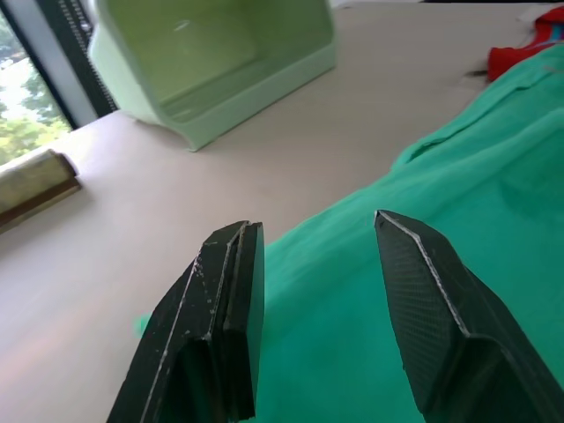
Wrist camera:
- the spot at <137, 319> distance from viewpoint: 20.7 cm.
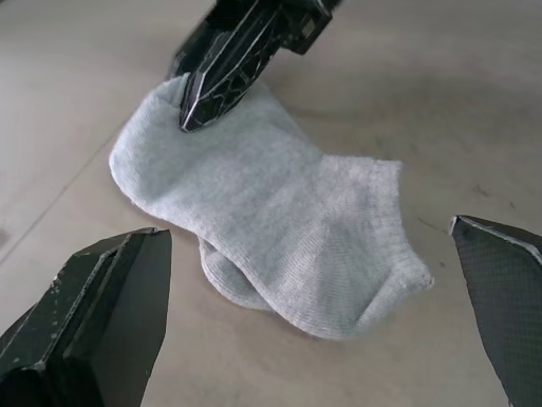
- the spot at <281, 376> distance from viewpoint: 15.8 cm.
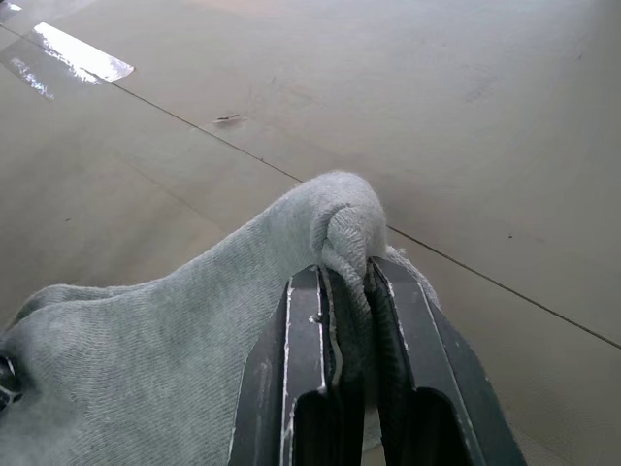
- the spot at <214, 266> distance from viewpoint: 12.1 cm.
